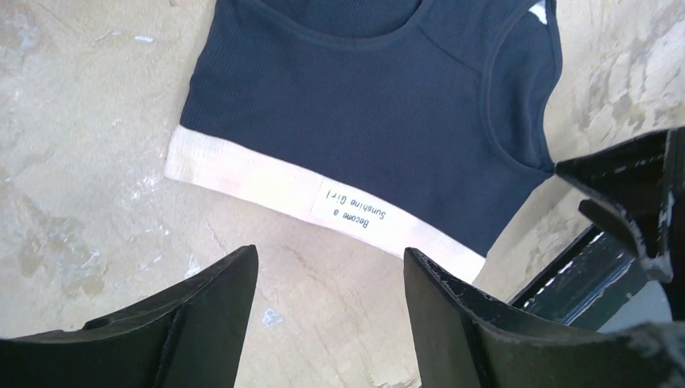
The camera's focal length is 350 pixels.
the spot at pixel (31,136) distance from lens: 7.9 in
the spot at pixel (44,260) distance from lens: 8.7 in
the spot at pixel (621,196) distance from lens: 9.2 in
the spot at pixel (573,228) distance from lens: 14.1 in
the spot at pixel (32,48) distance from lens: 7.5 in
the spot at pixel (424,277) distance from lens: 4.2 in
